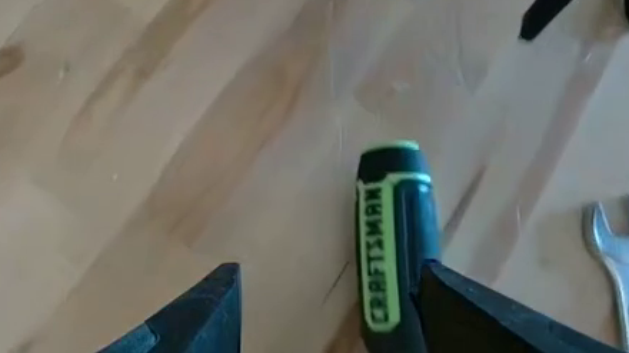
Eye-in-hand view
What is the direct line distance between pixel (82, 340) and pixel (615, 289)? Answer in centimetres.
20.4cm
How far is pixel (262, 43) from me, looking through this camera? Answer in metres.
0.200m
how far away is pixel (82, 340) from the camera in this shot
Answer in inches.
6.3in
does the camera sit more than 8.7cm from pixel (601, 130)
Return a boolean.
True
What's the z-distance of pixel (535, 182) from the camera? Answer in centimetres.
19.5cm
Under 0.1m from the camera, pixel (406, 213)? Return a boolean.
False
